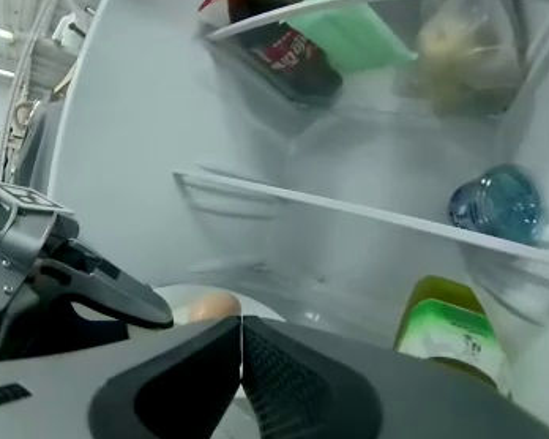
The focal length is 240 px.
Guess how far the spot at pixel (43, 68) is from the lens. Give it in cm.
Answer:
Looks like 71.0 centimeters.
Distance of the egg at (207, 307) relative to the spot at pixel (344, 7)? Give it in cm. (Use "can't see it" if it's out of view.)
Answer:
Roughly 31.2 centimeters.
